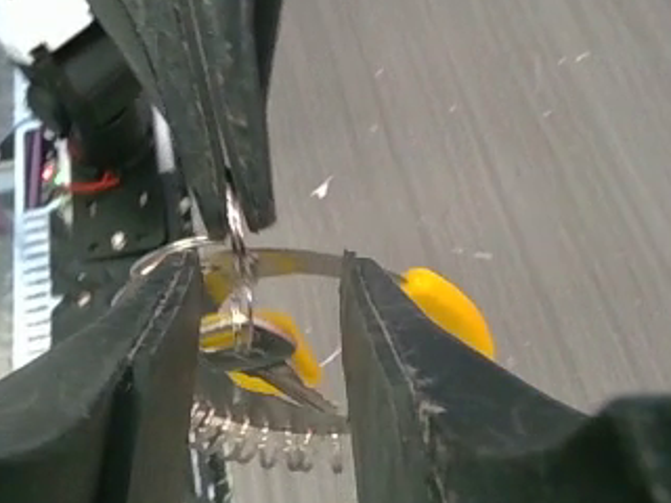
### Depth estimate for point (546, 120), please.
Approx. 64.6 cm

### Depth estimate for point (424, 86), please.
Approx. 66.5 cm

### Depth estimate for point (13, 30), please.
Approx. 48.5 cm

